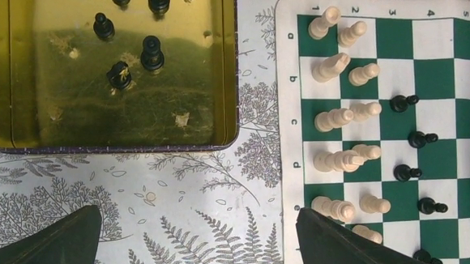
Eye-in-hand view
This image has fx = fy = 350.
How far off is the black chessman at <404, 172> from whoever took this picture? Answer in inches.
The z-distance from the camera to the black chessman at <404, 172> is 12.1 inches.
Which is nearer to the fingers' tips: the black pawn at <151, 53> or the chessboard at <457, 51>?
Of the black pawn at <151, 53> and the chessboard at <457, 51>, the one the claw is nearest to is the black pawn.
